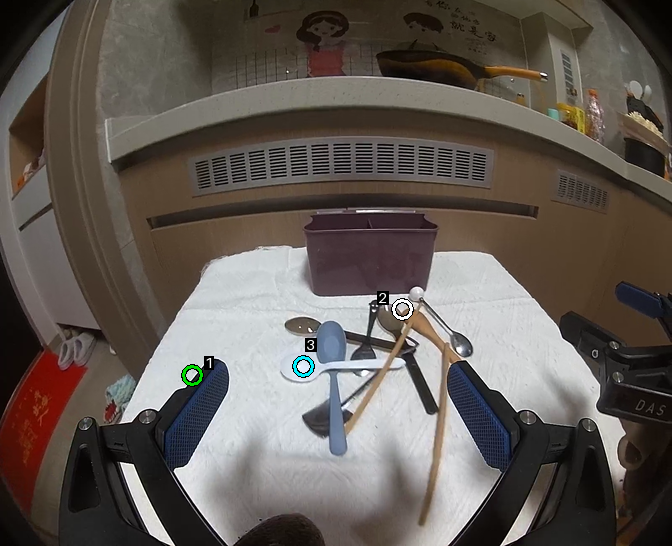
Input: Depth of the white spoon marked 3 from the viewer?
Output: 26.6 cm
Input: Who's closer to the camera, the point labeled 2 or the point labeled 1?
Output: The point labeled 1
